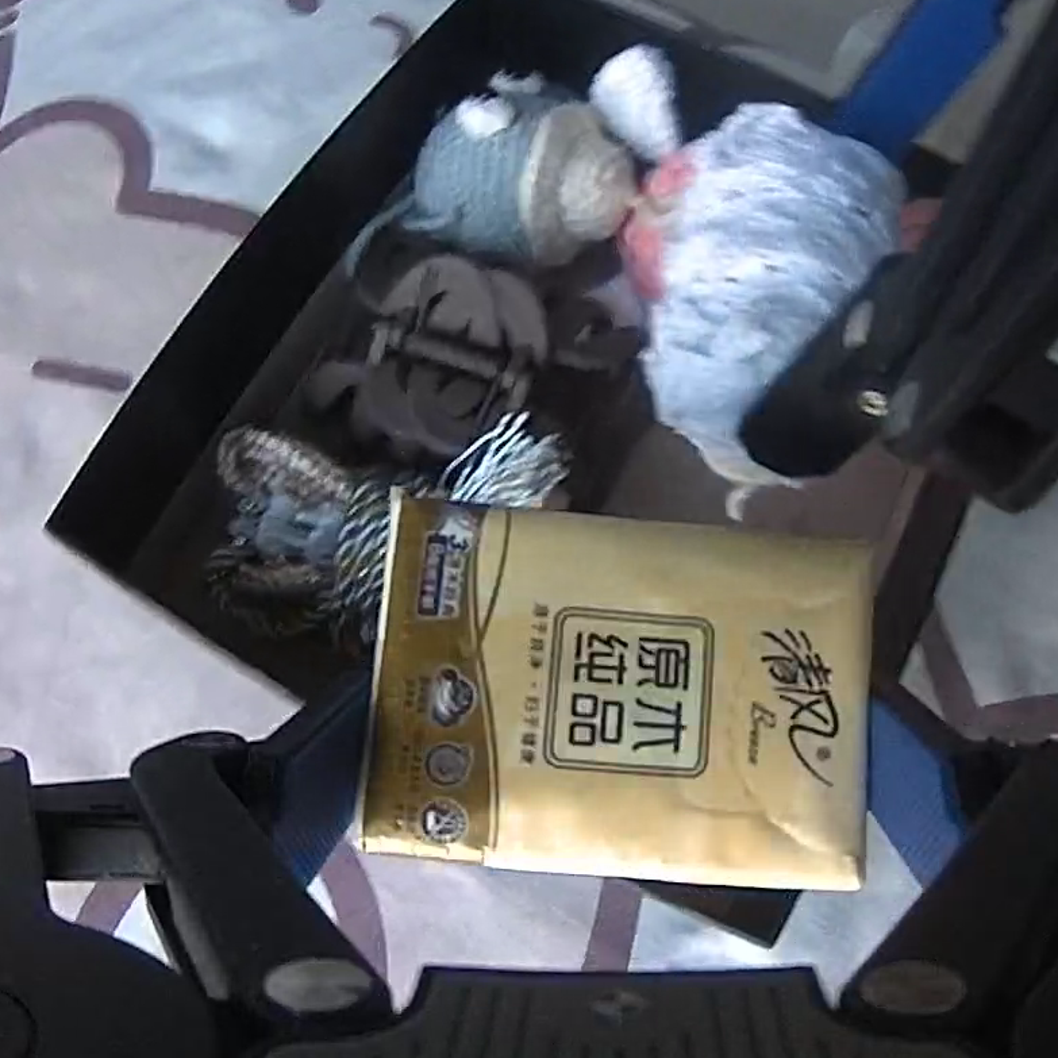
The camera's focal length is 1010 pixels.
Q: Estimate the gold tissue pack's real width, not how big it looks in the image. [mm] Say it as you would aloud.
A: sixty-seven millimetres
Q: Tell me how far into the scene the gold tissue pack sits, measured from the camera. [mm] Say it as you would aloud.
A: one hundred thirty-two millimetres
